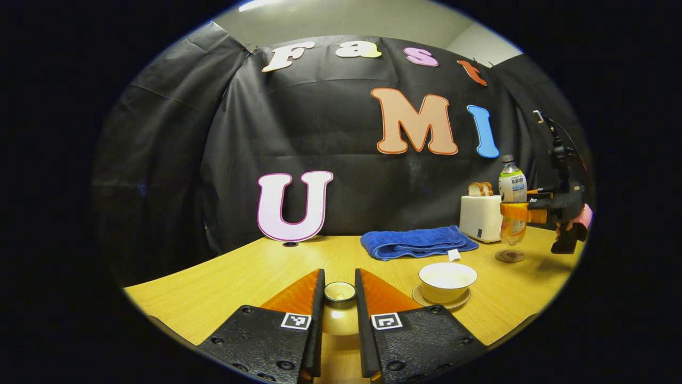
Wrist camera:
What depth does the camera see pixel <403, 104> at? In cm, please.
55.3 cm
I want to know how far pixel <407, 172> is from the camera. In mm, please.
617 mm
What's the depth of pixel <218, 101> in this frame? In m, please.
0.577 m
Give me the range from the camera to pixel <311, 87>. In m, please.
0.614 m
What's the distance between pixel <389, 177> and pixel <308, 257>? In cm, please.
43.6 cm
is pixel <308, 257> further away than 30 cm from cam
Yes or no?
yes
